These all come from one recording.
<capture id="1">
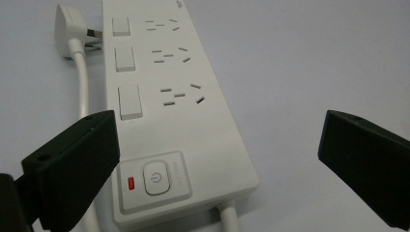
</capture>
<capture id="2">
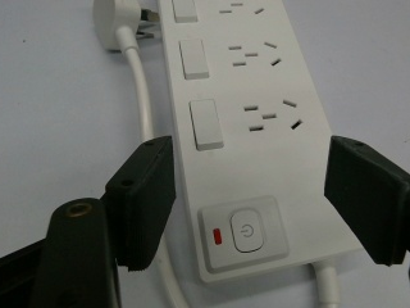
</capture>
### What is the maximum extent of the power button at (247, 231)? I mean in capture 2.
It comes to about 1.9 cm.

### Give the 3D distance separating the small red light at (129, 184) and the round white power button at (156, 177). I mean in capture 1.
~1.4 cm

